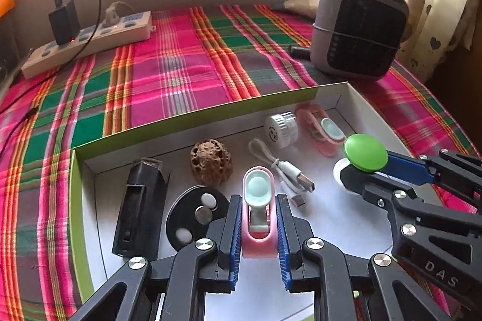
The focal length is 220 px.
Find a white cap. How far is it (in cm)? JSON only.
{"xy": [282, 130], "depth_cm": 16.0}
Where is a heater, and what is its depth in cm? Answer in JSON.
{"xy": [359, 26], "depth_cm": 20.2}
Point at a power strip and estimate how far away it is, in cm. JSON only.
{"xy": [92, 46], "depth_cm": 24.0}
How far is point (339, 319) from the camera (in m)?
0.043
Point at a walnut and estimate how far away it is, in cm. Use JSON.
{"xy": [210, 165], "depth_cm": 13.5}
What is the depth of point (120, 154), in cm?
14.0
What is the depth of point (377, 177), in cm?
12.2
